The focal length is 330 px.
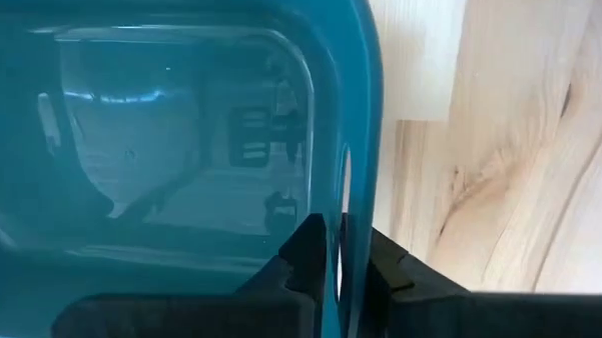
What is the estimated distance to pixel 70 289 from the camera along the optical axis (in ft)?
0.53

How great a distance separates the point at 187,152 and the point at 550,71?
16.3cm

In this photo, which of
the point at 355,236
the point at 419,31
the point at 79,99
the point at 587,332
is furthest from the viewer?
the point at 79,99

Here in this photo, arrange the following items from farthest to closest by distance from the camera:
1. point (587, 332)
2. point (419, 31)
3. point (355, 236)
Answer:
1. point (419, 31)
2. point (355, 236)
3. point (587, 332)

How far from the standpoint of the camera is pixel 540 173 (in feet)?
0.48

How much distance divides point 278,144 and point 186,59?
5.6cm

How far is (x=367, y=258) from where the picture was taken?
2.93 inches

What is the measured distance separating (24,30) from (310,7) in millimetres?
134

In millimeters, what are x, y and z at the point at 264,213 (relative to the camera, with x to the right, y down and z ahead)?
(-18, 22, 160)

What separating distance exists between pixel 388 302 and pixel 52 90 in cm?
17.9

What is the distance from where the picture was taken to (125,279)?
165 mm

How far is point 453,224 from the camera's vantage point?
156mm

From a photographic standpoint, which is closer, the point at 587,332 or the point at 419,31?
the point at 587,332

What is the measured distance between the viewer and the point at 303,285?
0.06 m

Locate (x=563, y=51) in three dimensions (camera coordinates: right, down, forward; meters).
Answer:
(0.107, -0.048, 0.133)

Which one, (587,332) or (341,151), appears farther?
(341,151)

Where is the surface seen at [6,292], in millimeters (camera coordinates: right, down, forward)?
(-146, 61, 158)

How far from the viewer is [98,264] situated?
0.564 feet

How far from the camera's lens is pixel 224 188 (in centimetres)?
16.0

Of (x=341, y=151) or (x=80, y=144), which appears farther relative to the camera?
(x=80, y=144)

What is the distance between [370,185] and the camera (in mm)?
75

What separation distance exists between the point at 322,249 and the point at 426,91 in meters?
0.10

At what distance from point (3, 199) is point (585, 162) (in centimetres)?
28.7
